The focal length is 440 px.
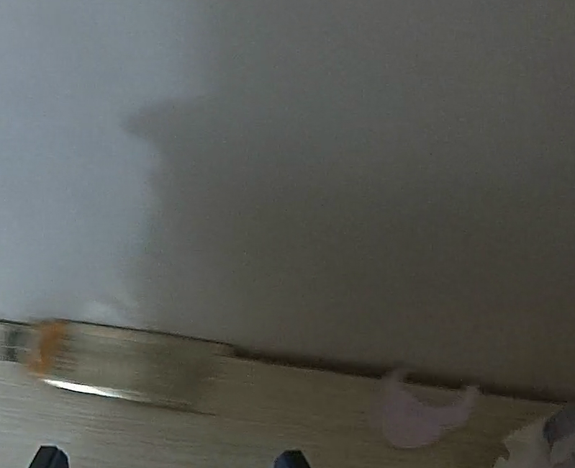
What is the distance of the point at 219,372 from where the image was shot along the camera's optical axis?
0.235 metres

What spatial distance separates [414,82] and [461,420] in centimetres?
20.7

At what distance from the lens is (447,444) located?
0.236m

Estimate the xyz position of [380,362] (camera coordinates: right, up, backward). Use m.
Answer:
(0.059, -0.075, -0.261)

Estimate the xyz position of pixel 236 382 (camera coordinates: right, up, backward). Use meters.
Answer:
(-0.027, -0.082, -0.234)

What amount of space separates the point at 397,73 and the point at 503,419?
232mm

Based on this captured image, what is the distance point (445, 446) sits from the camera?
0.235 m

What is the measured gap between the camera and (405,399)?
0.247 metres

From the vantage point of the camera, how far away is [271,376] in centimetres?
24.0

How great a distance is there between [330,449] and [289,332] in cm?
6.9

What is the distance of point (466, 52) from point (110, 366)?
224mm

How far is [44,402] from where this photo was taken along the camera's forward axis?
204 millimetres

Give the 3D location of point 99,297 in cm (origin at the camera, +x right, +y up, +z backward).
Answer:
(-9.9, -3.2, -21.8)

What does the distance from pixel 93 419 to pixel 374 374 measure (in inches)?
6.87

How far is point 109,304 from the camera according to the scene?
0.225 m

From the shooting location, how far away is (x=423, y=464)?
0.225 m

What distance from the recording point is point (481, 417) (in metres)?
0.252
